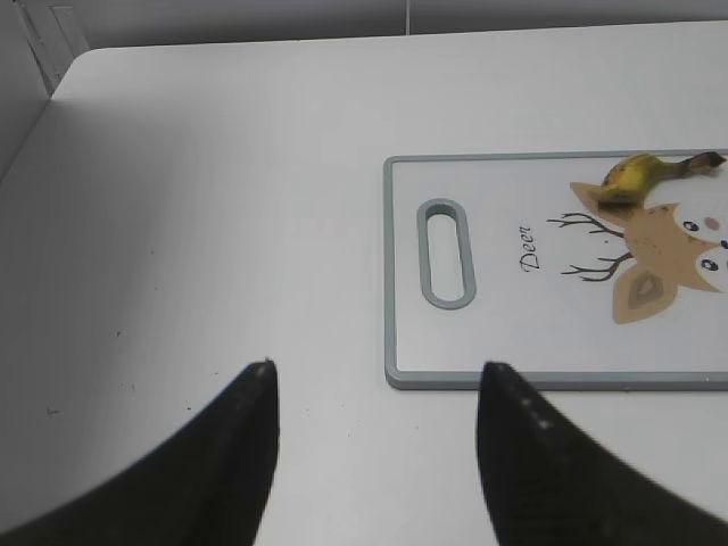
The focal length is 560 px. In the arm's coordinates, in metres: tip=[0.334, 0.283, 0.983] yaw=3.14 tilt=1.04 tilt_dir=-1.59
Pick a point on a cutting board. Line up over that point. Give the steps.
Cutting board: at (547, 272)
Going straight down, the gripper lands: below the image
Gap right in the image: about 0.138 m
Gap up in the image: about 0.206 m
Image right, in the arm's axes = (cos(yaw), sin(yaw)) = (cos(3.14), sin(3.14)) = (-1.000, 0.002)
Image up, in the arm's axes = (-sin(yaw), cos(yaw)) = (-0.002, -1.000)
Move = gap right * image right + gap up * image up = 0.138 * (-1.000, 0.002) + 0.206 * (-0.002, -1.000) = (-0.138, -0.206) m
Target = tip + move = (0.334, 0.283) + (-0.138, -0.206) = (0.196, 0.077) m
Distance to move = sqrt((-0.138)^2 + (-0.206)^2) = 0.248 m
Lined up before the move (within 0.02 m)? 0.248 >= 0.02, so no
